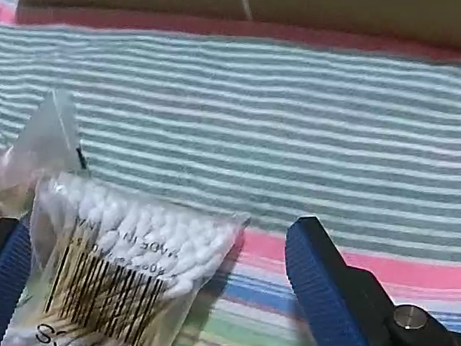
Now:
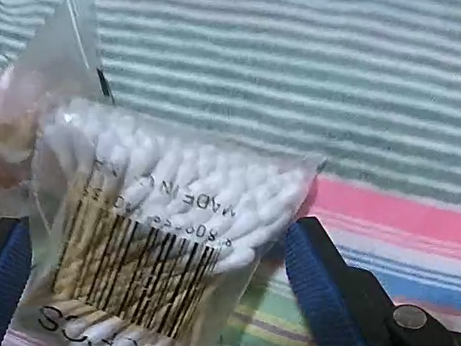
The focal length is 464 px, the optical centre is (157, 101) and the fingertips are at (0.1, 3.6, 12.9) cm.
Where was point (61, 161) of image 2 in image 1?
[52, 220]
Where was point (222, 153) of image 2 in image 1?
[171, 212]
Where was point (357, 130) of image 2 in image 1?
[273, 194]
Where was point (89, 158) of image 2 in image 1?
[73, 217]
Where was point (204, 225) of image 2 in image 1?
[155, 264]
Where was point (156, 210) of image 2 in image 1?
[121, 253]
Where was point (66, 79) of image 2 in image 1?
[54, 157]
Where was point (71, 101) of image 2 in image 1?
[59, 175]
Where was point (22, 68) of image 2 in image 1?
[20, 149]
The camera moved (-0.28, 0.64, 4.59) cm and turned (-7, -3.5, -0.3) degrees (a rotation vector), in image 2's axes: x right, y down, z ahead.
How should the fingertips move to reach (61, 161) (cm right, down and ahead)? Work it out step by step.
In image 1: (52, 220)
Lens distortion: too large to triangulate
Estimated depth ~ 11.9 cm
Right of the camera = (x - centre x) * depth / focal length = (61 - 157) * 11.9 / 464 = -2.5 cm
Down from the camera = (y - centre y) * depth / focal length = (161 - 101) * 11.9 / 464 = 1.5 cm
From the fingertips = (right, down, depth) - fingertips = (-2.5, 1.5, 11.9) - (0.1, 3.6, 12.9) = (-2.6, -2.1, -1.0) cm
Is that point where the fingertips would close? no
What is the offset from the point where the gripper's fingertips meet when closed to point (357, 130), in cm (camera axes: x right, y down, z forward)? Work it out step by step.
In image 1: (273, 194)
Lens distortion: too large to triangulate
Estimated depth ~ 12.0 cm
Right of the camera ~ 5.5 cm
Down from the camera ~ 0.8 cm
From the fingertips = (right, down, depth) - fingertips = (5.5, 0.8, 12.0) - (0.1, 3.6, 12.9) = (5.4, -2.8, -0.9) cm
Is that point where the fingertips would close? no
